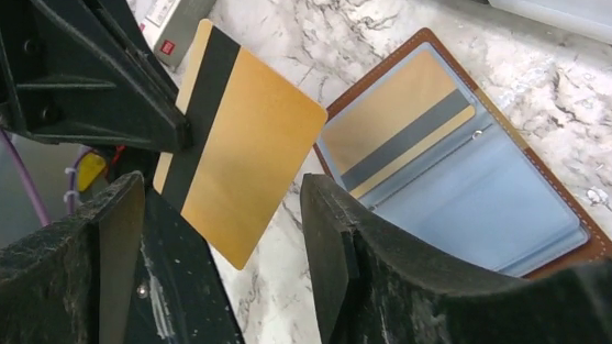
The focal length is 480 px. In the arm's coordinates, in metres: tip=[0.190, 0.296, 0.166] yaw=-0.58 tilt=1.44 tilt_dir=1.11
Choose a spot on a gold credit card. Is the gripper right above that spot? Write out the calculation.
Gold credit card: at (243, 142)
Where the gripper would land: (249, 191)
Gap right in the picture ≈ 0.006 m
Gap up in the picture ≈ 0.013 m
Picture right, in the arm's axes = (cos(yaw), sin(yaw)) = (cos(-0.58), sin(-0.58)) = (0.836, -0.548)
Picture up, in the arm's axes = (-sin(yaw), cos(yaw)) = (0.548, 0.836)
Move = gap right × picture right + gap up × picture up = 0.006 × (0.836, -0.548) + 0.013 × (0.548, 0.836) = (0.012, 0.008) m
Target = tip + move = (0.190, 0.296) + (0.012, 0.008) = (0.202, 0.304) m
Distance to move = √(0.012² + 0.008²) = 0.014 m
Lined up (within 0.02 m)? 0.014 < 0.02, so yes
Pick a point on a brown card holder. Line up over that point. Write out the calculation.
Brown card holder: at (457, 153)
Where the gripper would land: (249, 191)
Gap right in the picture ≈ 0.029 m
Gap up in the picture ≈ 0.049 m
Picture right, in the arm's axes = (cos(yaw), sin(yaw)) = (cos(-0.58), sin(-0.58)) = (0.836, -0.548)
Picture up, in the arm's axes = (-sin(yaw), cos(yaw)) = (0.548, 0.836)
Move = gap right × picture right + gap up × picture up = 0.029 × (0.836, -0.548) + 0.049 × (0.548, 0.836) = (0.051, 0.025) m
Target = tip + move = (0.190, 0.296) + (0.051, 0.025) = (0.241, 0.321) m
Distance to move = √(0.051² + 0.025²) = 0.057 m
Lined up before the move (within 0.02 m)? 0.057 ≥ 0.02, so no
